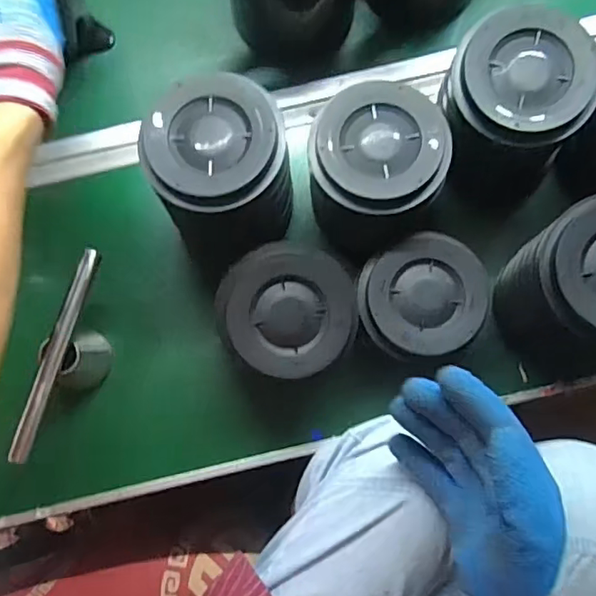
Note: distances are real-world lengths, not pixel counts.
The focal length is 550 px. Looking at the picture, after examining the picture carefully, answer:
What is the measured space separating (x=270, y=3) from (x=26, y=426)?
1.482ft

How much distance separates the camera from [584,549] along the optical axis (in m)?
0.394

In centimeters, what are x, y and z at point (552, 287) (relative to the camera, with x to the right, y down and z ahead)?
(20.2, -0.6, 43.4)

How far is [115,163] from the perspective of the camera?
22.96 inches

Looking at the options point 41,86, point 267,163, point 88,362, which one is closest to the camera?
point 41,86

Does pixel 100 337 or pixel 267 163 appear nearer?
pixel 267 163

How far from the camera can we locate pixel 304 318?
0.482 meters

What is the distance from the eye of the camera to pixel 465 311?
502 millimetres

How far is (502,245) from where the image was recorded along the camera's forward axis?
0.578m

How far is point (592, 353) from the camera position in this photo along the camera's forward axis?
534 mm

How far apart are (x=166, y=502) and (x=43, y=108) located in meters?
0.463

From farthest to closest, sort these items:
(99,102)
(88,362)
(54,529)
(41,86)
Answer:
(54,529) → (99,102) → (88,362) → (41,86)

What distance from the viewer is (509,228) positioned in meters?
0.578

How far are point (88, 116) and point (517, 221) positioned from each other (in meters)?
0.467

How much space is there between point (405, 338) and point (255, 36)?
34.2cm

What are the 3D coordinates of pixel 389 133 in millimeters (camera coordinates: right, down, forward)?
(80, -140, 492)

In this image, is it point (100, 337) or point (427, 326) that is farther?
point (100, 337)

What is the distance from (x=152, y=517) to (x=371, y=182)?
0.471m

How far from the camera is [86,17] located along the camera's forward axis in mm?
588

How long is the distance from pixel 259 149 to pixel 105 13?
0.960ft

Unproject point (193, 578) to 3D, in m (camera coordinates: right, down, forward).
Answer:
(-0.119, 0.322, 0.596)

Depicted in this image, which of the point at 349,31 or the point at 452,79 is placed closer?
the point at 452,79

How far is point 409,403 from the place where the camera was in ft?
1.242
